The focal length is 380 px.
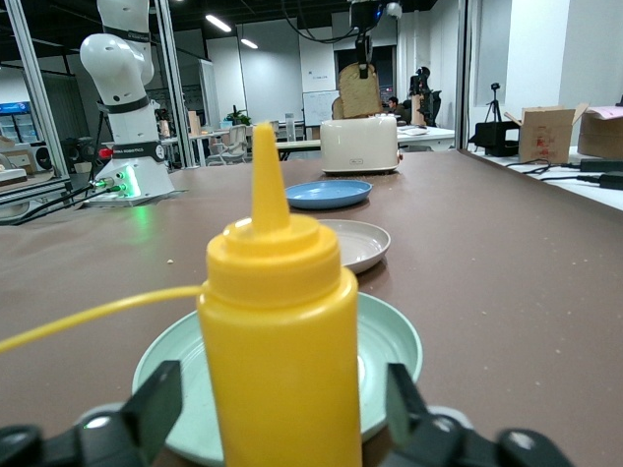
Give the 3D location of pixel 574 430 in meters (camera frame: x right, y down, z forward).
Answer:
(0.151, 0.113, 0.216)

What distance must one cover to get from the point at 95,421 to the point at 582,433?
247 millimetres

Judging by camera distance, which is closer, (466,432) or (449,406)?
(466,432)

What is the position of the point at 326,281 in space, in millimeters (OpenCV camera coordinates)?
(4, 12, 97)

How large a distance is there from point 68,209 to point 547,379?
1.070 meters

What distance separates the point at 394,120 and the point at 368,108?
83 millimetres

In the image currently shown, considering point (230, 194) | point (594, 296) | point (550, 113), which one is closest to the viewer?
point (594, 296)

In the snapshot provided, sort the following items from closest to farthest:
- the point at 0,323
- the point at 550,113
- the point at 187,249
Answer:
the point at 0,323 < the point at 187,249 < the point at 550,113

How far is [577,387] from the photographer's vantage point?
24.7 centimetres

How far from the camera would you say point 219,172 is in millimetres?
1449

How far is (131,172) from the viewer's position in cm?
98.5

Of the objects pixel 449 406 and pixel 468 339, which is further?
pixel 468 339

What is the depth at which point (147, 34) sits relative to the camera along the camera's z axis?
3.110ft

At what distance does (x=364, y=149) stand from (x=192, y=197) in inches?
19.89

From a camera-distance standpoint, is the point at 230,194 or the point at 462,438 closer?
the point at 462,438

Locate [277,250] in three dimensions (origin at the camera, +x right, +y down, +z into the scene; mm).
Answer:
(-8, 4, 94)

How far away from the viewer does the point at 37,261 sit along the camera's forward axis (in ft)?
1.928

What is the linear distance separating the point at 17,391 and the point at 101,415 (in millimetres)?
249

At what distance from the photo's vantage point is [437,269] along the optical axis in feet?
1.460

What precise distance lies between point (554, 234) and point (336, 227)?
306mm

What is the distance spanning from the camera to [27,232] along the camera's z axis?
768mm

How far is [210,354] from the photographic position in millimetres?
104

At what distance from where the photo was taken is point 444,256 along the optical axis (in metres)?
0.484
